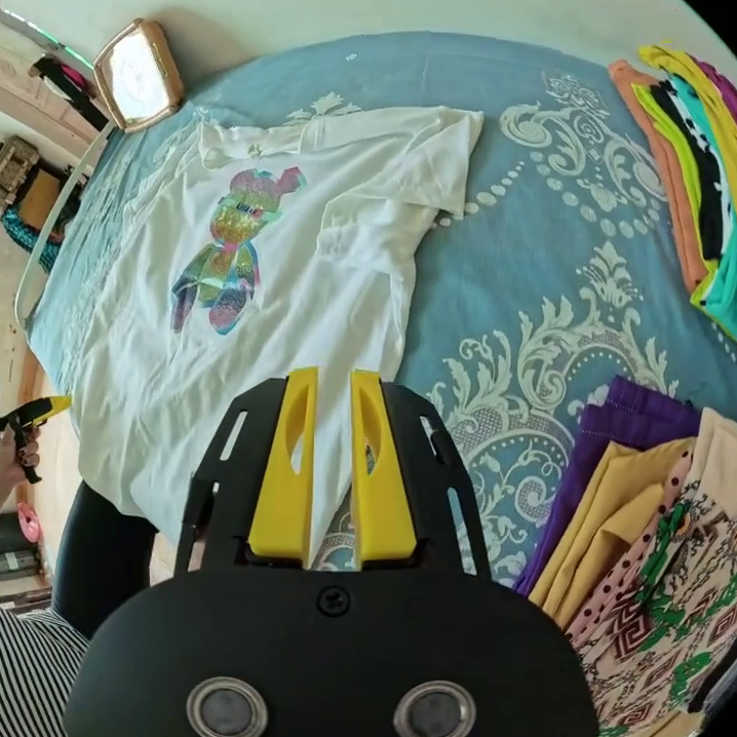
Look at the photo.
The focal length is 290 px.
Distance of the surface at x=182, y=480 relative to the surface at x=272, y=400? About 285 mm
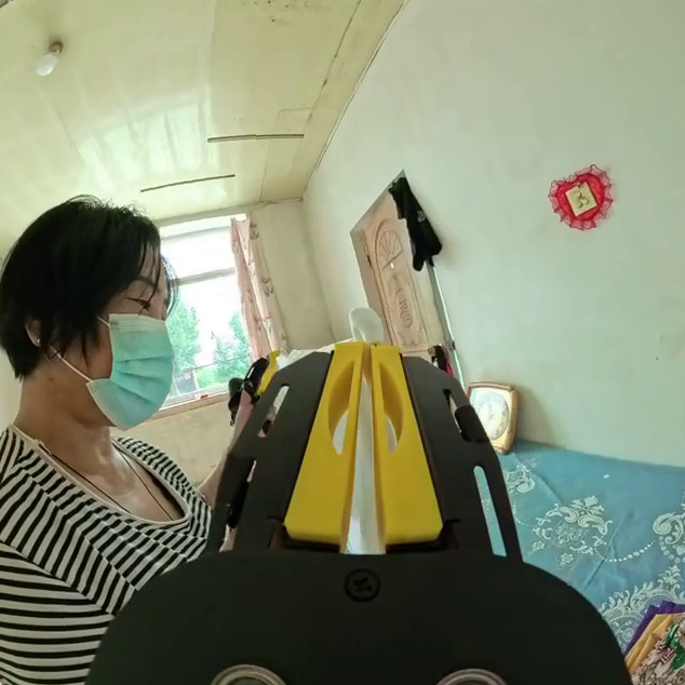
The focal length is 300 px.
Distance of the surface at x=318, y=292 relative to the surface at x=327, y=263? About 431 mm
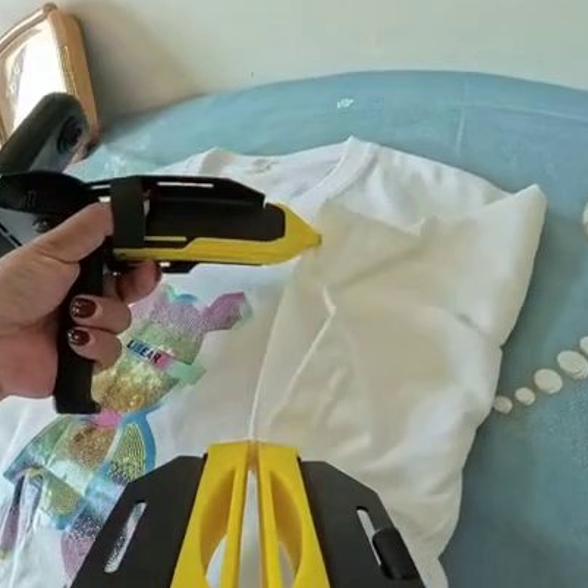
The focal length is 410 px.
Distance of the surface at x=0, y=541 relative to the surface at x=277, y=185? About 393 mm
